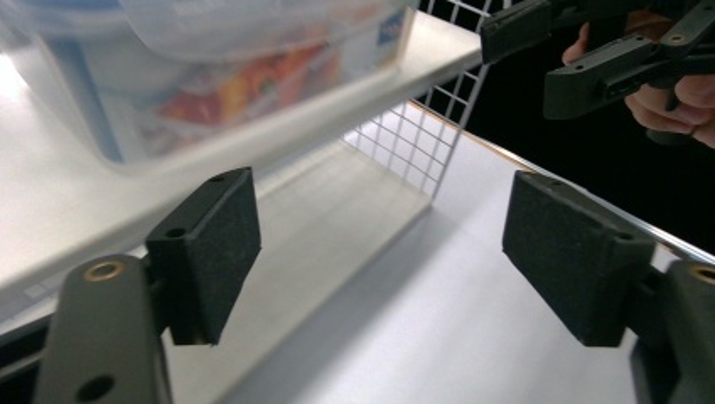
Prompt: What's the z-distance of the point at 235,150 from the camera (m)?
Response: Roughly 0.159 m

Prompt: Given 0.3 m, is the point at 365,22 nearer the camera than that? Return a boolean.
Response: True

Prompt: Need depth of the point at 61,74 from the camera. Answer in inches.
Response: Roughly 4.4 in

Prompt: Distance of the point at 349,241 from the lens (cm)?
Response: Roughly 37.3 cm

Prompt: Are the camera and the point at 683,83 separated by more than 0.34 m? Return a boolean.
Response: False

